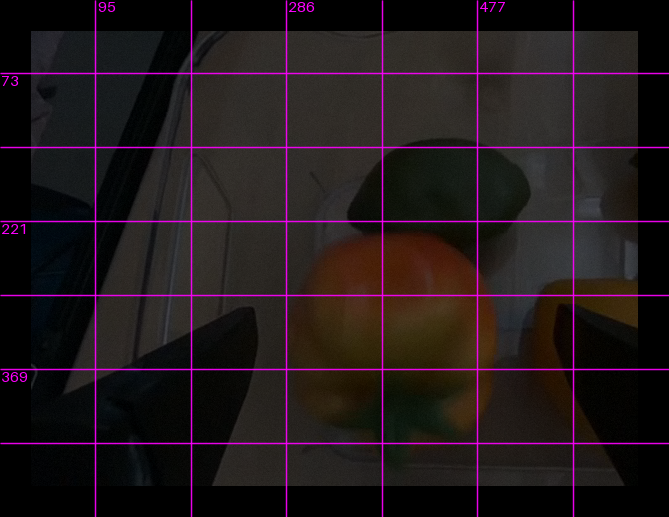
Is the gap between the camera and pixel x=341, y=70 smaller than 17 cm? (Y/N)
N
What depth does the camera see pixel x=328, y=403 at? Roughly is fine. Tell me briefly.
Depth: 13 cm.
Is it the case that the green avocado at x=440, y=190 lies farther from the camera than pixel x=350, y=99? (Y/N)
N
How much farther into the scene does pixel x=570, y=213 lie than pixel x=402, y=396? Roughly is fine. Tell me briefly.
Pixel x=570, y=213 is farther by 7 cm.
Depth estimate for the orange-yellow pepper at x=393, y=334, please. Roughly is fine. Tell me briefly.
Maybe 12 cm.
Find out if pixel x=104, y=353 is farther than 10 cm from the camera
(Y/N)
Y
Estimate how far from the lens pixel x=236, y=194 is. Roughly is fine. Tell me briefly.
Maybe 26 cm.
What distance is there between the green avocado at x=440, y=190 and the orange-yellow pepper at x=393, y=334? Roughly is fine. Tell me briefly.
About 7 cm apart.
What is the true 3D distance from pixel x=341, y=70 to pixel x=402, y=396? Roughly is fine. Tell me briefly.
Around 22 cm, point to point.
